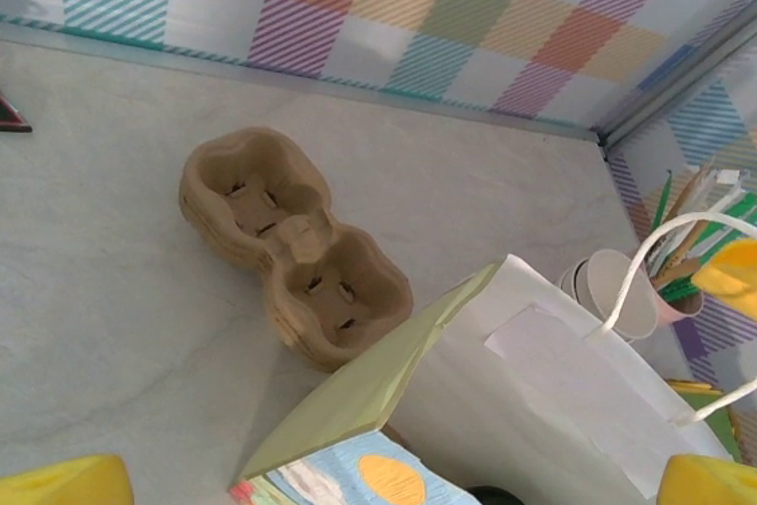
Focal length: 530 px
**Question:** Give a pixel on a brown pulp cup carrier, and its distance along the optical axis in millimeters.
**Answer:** <291, 243>, 417 mm

